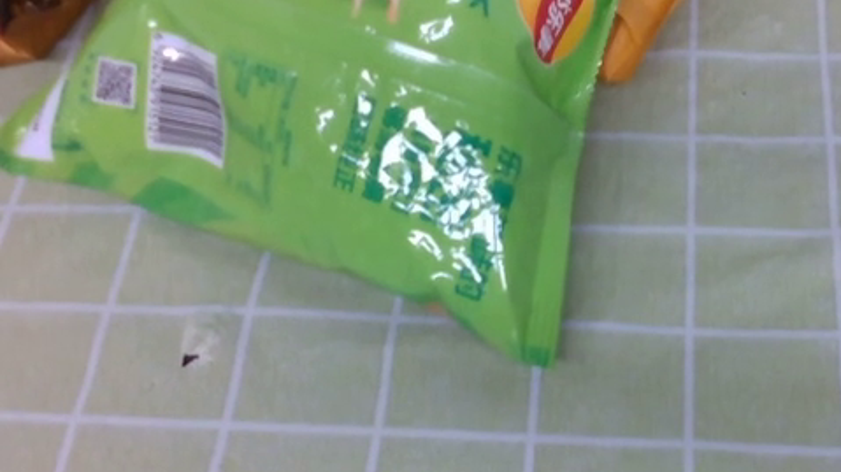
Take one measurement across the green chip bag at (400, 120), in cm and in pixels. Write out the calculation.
Actual size ~ 17.0 cm
Endpoints: (76, 57), (579, 156)
Size in the image = sqrt((579 - 76)**2 + (156 - 57)**2) = 513 px
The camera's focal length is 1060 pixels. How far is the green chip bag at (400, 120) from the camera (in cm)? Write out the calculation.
Distance from the camera = focal length * actual size / size in the image = 1060 * 17.0 / 513 = 35.1 cm
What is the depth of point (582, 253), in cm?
36.2
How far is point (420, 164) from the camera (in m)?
0.317
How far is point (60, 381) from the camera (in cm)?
34.3
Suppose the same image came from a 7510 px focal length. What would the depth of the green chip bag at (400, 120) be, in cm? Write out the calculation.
Distance from the camera = focal length * actual size / size in the image = 7510 * 17.0 / 513 = 248.9 cm
